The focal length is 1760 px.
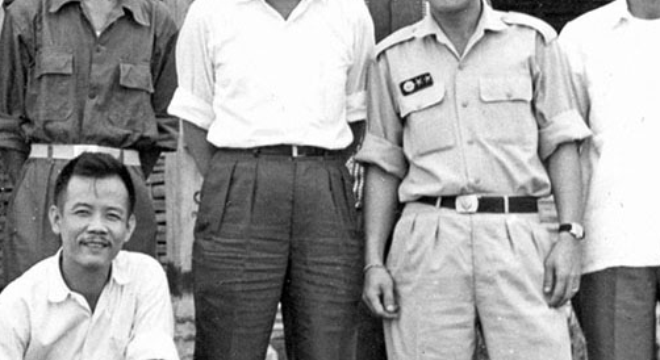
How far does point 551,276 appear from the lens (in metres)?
5.24

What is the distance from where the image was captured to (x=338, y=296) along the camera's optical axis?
5379 millimetres

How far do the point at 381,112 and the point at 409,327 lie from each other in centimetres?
68

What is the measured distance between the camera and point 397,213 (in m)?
5.47

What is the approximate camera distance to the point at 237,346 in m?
5.37

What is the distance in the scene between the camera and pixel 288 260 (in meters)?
5.39

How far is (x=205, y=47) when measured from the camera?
5511 millimetres

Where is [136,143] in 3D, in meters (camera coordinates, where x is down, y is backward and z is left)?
(-0.12, -5.75, 0.63)

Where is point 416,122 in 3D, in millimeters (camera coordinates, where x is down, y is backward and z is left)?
(-175, -5378, -263)

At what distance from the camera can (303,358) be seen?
17.7ft

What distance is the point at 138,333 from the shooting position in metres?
5.39

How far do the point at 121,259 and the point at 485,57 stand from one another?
1.29 m

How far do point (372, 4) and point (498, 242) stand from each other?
3.62 feet

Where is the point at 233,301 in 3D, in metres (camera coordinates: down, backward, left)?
(0.37, -5.35, 0.29)

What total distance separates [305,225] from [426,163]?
41cm

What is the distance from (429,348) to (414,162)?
1.88 ft

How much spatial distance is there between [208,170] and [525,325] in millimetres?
1104

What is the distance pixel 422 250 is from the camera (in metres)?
5.25
